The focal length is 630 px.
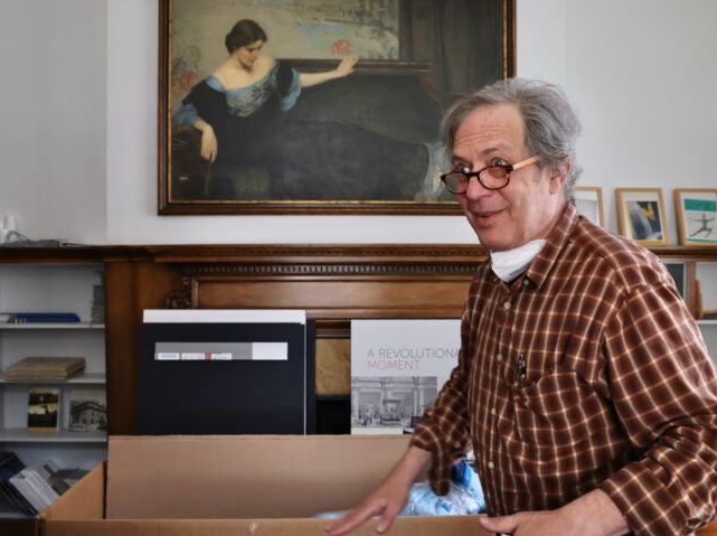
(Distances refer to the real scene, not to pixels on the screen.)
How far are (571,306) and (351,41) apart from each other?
2.70 meters

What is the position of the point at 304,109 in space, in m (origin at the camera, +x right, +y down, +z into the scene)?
(-0.28, -0.83, 3.30)

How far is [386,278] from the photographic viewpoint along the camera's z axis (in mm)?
3228

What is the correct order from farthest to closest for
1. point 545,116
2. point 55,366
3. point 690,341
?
point 55,366 → point 545,116 → point 690,341

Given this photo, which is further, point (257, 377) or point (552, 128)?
point (257, 377)

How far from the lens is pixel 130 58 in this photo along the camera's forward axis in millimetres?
3233

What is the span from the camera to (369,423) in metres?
3.11

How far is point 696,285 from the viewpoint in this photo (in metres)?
3.50

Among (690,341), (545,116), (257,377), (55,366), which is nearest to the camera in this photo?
(690,341)

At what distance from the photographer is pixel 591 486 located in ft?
3.12

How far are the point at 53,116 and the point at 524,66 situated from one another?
105 inches

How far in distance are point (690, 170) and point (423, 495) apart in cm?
284

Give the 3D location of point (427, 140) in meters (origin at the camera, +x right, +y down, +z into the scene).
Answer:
(0.37, -0.67, 3.32)

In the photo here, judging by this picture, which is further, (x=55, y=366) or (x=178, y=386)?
(x=55, y=366)

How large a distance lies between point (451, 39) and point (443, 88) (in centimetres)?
26

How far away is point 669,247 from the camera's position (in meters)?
3.37

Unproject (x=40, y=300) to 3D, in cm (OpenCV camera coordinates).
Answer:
(-189, 19, 373)

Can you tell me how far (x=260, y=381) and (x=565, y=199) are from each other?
205 centimetres

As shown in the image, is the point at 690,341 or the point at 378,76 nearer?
the point at 690,341

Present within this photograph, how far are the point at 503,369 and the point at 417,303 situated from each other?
2196 millimetres

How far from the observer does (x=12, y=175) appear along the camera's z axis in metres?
3.67

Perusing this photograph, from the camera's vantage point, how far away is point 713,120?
376cm

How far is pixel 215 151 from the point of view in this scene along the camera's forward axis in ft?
10.7
